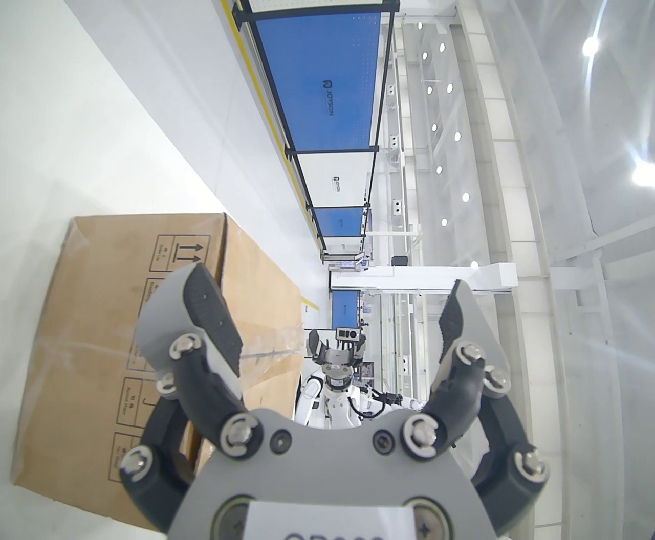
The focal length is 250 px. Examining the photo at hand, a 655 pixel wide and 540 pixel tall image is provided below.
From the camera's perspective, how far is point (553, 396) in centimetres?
364.9

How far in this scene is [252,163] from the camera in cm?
207.1

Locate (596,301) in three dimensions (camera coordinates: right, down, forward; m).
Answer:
(3.641, 0.426, 3.097)

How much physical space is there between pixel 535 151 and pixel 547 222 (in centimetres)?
124.5

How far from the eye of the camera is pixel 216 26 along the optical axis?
4.696 feet

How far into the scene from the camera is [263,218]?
2.34 metres

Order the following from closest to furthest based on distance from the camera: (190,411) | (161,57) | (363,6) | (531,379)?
(190,411) < (161,57) < (363,6) < (531,379)

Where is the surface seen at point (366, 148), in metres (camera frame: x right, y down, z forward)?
(0.406, -1.462, 2.898)

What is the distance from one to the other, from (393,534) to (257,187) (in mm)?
2387

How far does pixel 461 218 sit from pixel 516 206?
1331mm

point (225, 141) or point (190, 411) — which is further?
point (225, 141)

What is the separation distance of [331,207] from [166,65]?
3.15m

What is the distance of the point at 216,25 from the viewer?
1.42m

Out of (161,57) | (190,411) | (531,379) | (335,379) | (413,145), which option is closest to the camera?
(190,411)

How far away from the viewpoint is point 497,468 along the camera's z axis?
0.204 feet

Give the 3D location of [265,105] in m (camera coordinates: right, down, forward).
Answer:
(-0.632, -1.560, 2.250)

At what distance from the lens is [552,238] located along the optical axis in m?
3.80

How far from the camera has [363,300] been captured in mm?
7167

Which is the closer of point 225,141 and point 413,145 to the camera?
point 225,141

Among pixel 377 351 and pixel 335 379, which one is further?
pixel 377 351

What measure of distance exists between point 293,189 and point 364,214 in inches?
57.14

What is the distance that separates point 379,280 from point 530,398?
3717 mm

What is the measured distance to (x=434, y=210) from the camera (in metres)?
6.22
